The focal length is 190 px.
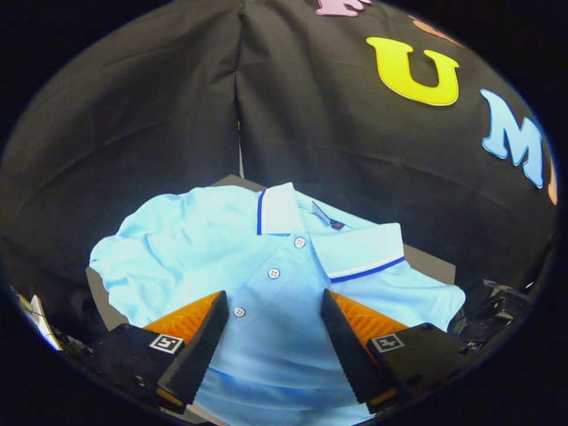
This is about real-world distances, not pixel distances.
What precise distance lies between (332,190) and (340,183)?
0.154 ft

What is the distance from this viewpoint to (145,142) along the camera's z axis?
44.3cm

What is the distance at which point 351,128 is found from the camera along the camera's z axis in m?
0.550

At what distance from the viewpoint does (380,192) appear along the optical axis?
63.6 centimetres

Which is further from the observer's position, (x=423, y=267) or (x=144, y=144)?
(x=144, y=144)

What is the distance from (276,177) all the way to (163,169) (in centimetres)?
42.2

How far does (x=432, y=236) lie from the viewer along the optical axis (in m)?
0.587

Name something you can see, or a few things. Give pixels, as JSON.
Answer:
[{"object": "light blue polo shirt", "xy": [226, 248]}]

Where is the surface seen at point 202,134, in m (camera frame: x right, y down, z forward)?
(-0.268, -0.304, 0.559)

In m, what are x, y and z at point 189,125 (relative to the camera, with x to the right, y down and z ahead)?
(-0.302, -0.330, 0.513)

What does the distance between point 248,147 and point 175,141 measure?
0.273 meters

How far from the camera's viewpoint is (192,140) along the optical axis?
54.7 centimetres

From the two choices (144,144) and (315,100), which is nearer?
(144,144)

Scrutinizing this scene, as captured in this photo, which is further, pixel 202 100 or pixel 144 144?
pixel 202 100

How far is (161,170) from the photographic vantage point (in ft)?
1.715

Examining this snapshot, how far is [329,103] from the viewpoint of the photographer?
52.2 centimetres

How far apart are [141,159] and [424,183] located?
912 mm

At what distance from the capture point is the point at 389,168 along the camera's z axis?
0.570 m
